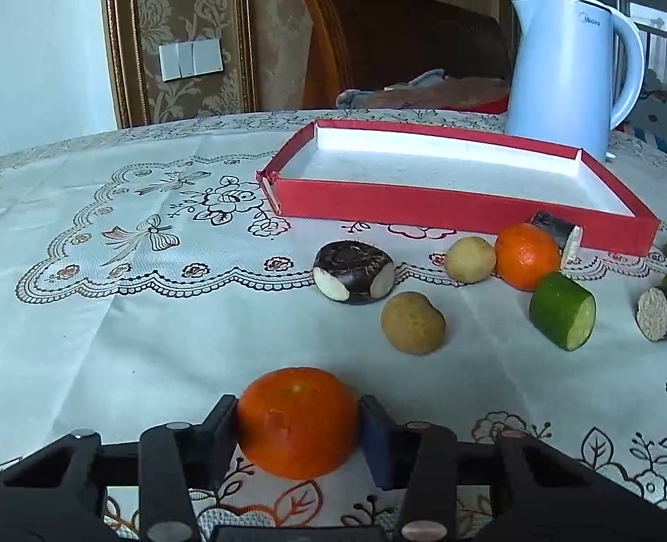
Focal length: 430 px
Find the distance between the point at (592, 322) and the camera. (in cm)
20.4 centimetres

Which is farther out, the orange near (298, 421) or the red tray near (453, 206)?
the red tray

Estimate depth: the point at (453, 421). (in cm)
16.6 centimetres

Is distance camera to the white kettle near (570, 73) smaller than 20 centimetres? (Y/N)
N

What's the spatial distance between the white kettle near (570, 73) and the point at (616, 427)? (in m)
0.452 metres

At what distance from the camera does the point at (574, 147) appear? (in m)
0.431 metres

